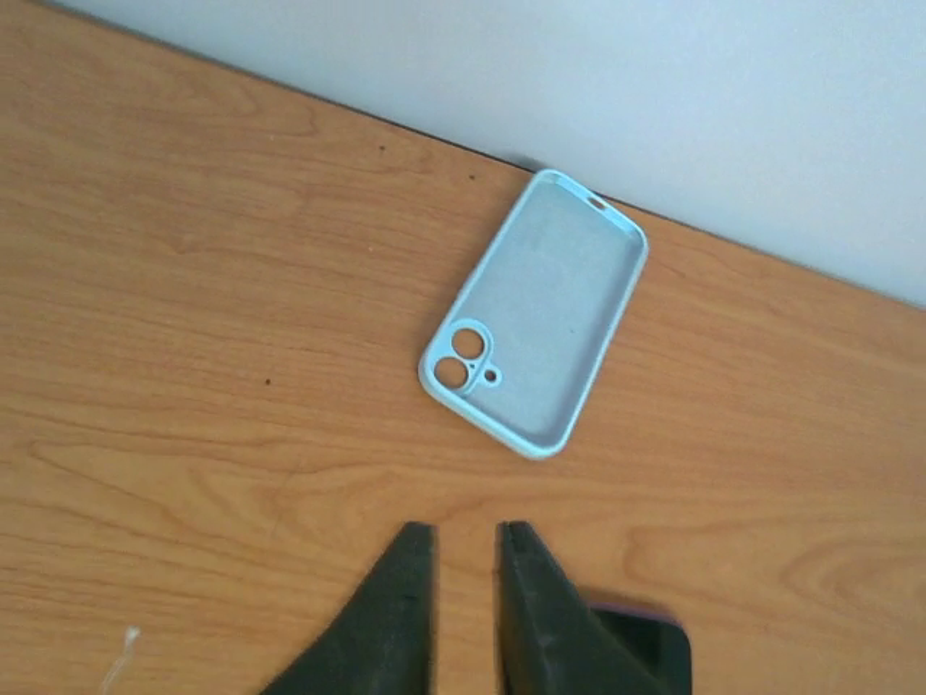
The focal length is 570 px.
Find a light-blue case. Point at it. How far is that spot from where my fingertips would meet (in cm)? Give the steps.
Where the fingertips would meet: at (466, 556), depth ≈ 9.5 cm
Light-blue case: at (544, 297), depth ≈ 28.9 cm
Forward = object depth - fingertip depth = 28.9 - 9.5 = 19.4 cm
Right of the fingertips ≈ 4.3 cm
Down from the fingertips ≈ -6.1 cm
Total distance = √(forward² + right² + down²) = √(19.4² + 4.3² + (-6.1)²) = 20.8 cm
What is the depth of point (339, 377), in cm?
24.4
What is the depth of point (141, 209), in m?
0.243
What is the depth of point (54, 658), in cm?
18.0
